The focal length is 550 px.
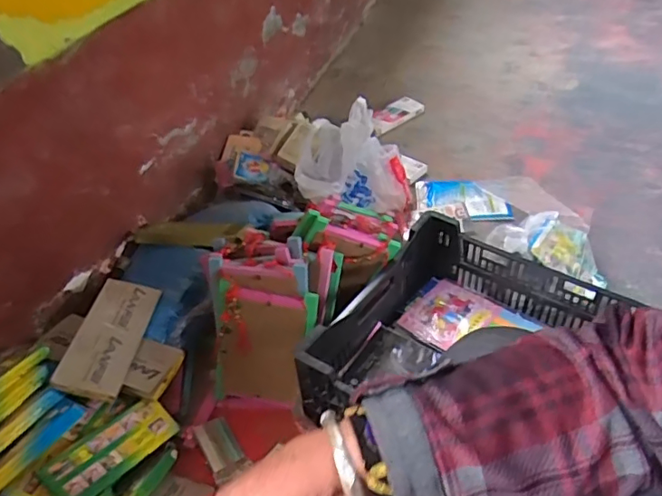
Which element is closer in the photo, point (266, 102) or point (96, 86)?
point (96, 86)

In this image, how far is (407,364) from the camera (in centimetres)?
91.2

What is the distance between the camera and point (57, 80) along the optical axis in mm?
873

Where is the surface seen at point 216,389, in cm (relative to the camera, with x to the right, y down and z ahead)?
(-19.1, 24.0, 94.5)

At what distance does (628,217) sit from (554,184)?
216 millimetres

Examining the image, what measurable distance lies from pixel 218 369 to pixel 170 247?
253mm

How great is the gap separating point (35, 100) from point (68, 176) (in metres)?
0.133

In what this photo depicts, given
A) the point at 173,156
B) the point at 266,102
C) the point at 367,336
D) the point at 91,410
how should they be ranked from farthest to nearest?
the point at 266,102, the point at 173,156, the point at 367,336, the point at 91,410

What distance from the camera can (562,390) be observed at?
0.326 meters

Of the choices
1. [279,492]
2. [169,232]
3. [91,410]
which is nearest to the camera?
[279,492]

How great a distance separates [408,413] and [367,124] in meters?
0.848

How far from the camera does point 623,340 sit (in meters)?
0.329

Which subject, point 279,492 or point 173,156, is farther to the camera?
point 173,156

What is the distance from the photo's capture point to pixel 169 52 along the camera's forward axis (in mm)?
1137

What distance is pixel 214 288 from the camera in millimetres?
899

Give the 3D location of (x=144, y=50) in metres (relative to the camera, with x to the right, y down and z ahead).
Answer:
(-0.351, -0.375, 1.065)

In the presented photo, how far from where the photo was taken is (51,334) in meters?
0.913

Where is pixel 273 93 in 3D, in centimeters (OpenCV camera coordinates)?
(-16.8, -46.1, 164.9)

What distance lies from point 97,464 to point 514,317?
2.298ft

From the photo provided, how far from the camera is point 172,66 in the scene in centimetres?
115.6

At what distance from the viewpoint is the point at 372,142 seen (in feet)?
4.016

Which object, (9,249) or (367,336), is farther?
(367,336)

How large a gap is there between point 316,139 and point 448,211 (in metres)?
0.369
